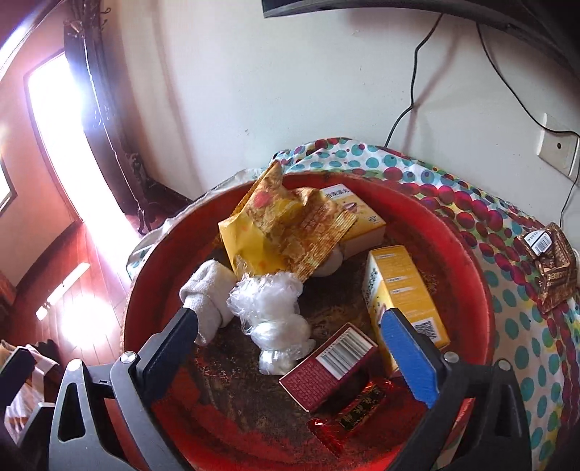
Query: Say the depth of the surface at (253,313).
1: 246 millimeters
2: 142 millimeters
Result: 2: 142 millimeters
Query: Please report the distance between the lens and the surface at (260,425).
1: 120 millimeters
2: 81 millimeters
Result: 1: 120 millimeters
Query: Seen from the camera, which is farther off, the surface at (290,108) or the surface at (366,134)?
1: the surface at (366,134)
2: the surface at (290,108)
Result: 2: the surface at (290,108)
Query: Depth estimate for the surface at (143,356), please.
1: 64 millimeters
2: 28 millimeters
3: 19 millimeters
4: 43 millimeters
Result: 1: 64 millimeters
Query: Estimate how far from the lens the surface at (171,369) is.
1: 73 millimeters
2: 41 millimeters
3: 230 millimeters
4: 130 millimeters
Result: 1: 73 millimeters
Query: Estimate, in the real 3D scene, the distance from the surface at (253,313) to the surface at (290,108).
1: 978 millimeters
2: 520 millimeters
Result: 2: 520 millimeters
